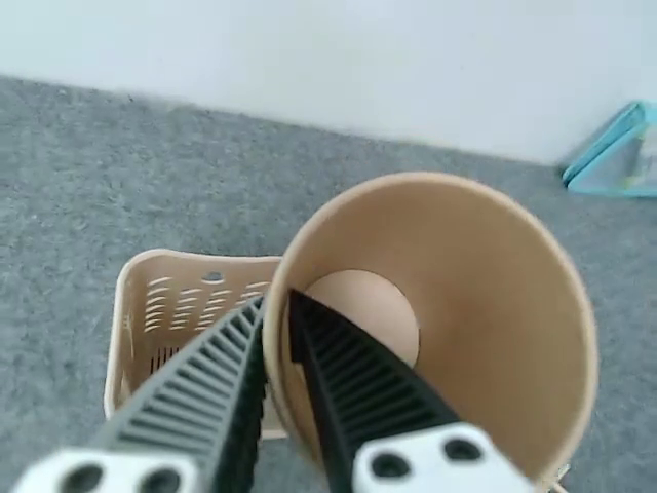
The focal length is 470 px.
The camera's distance to the brown paper cup at x=462, y=309 comes out to 6.7 in.
When the spot at x=156, y=59 and the spot at x=555, y=177 are compared by camera distance, the farther is the spot at x=555, y=177.
Measured from the camera, the spot at x=583, y=50 is 17.4 in away.
From the viewpoint of this photo, the spot at x=264, y=329 is 4.6 in away.
Measured from the camera, the spot at x=493, y=138 sits behind the spot at x=287, y=58 by 5.4 in.
